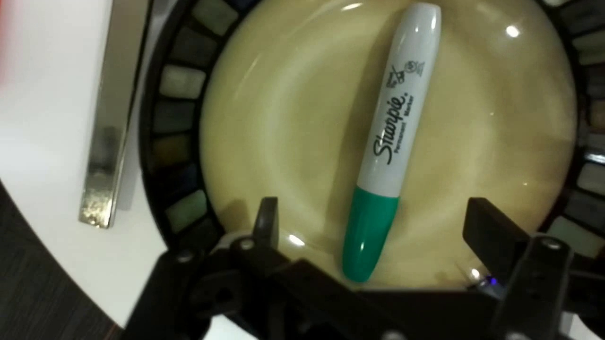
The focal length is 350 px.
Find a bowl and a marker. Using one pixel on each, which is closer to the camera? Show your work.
Bowl: at (173, 115), depth ~ 13.3 cm
Marker: at (391, 143), depth ~ 16.6 cm
Depths: 13.3 < 16.6
Closer to the camera: bowl
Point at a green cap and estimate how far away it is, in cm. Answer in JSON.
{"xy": [370, 233], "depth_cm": 17.8}
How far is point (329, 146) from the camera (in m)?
0.180
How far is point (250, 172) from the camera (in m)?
0.170
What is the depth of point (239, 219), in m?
0.169
